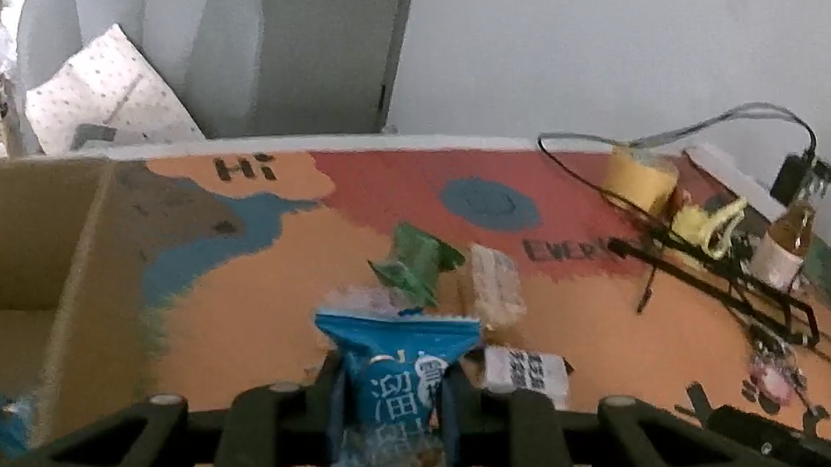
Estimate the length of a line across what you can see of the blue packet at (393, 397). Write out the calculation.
True span ≈ 3.6 cm
Edges: (390, 453), (398, 314)
Span in pixels = √((398 − 390)² + (453 − 314)²) = 139 px
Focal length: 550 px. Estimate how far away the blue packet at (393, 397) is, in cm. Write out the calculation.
Distance = focal length × true span ÷ span in pixels = 550 × 3.6 ÷ 139 = 14.2 cm
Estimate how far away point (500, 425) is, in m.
0.101
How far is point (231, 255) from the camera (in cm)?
36.3
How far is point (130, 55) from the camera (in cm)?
86.4
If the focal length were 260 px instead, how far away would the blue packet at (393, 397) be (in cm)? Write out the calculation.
Distance = focal length × true span ÷ span in pixels = 260 × 3.6 ÷ 139 = 6.7 cm
